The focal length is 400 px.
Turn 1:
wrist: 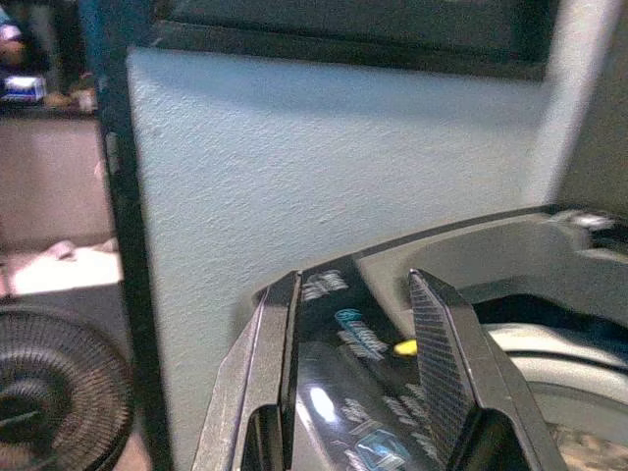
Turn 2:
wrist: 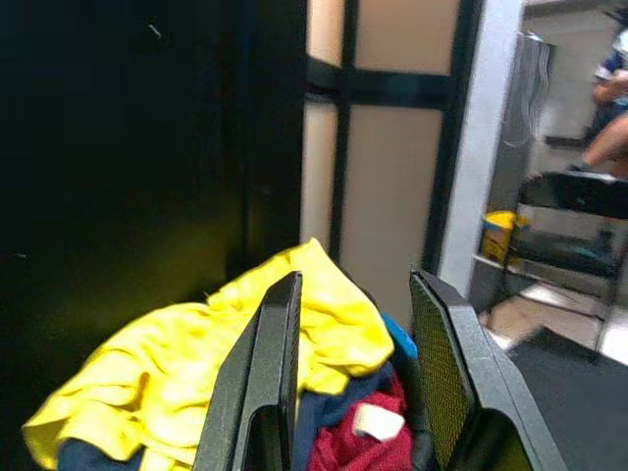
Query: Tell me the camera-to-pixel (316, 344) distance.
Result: About 37.5 centimetres
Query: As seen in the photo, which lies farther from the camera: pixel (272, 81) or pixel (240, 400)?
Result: Pixel (272, 81)
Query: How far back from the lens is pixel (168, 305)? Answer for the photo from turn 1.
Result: About 48.8 centimetres
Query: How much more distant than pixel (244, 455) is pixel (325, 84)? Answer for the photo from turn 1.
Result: About 39.8 centimetres
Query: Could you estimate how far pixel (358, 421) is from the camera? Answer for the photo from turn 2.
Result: About 33.0 centimetres
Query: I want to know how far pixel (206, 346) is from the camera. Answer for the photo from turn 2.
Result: About 40.2 centimetres
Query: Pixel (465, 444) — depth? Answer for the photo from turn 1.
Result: About 6.9 centimetres
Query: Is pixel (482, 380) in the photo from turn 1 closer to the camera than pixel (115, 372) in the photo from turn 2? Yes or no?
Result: Yes
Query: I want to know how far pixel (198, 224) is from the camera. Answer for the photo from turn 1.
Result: About 46.1 centimetres
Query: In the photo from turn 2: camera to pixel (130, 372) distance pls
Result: About 35.8 centimetres
